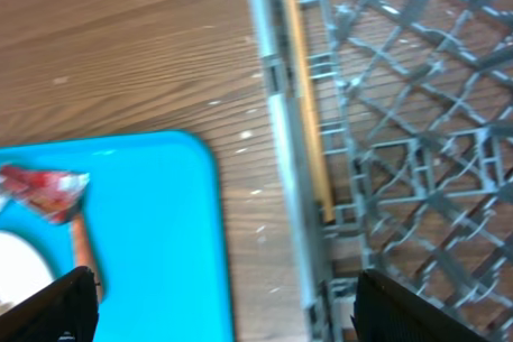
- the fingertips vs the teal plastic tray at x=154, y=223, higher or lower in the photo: Lower.
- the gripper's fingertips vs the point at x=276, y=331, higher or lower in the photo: Higher.
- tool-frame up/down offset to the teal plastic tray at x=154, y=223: 6.9 in down.
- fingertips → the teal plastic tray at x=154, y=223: 13.3 in.
